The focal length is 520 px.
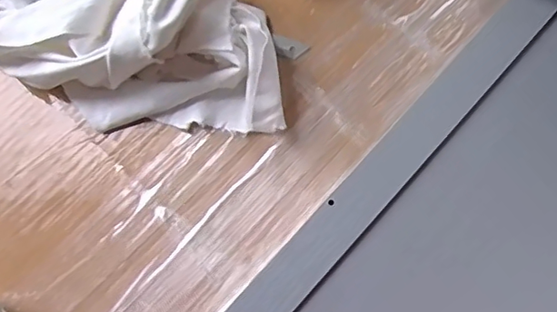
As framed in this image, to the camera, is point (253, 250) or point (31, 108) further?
point (31, 108)

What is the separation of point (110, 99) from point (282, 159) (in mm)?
158

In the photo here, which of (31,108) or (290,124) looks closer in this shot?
(290,124)

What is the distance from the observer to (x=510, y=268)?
0.58 meters

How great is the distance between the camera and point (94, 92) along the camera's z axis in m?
0.48

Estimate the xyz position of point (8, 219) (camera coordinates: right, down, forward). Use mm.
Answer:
(-221, 52, 471)

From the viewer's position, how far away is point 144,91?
47.5 cm

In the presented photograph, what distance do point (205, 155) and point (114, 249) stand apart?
107 millimetres

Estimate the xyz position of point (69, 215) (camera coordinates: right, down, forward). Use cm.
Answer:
(-17.3, 5.0, 46.9)

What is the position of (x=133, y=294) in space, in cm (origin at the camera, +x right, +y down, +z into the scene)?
(-11.6, 11.2, 44.5)

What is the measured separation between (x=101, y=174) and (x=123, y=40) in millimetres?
118

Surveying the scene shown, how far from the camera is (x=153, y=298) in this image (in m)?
0.44

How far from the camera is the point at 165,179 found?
46.5 cm

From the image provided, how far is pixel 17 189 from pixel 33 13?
5.91 inches

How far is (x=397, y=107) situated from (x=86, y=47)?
0.27 meters

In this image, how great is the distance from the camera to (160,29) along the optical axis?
0.42 metres

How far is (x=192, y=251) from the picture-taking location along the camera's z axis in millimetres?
446

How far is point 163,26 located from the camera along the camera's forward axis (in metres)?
0.42

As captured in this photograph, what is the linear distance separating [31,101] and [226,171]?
193mm

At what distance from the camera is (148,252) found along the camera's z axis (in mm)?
454
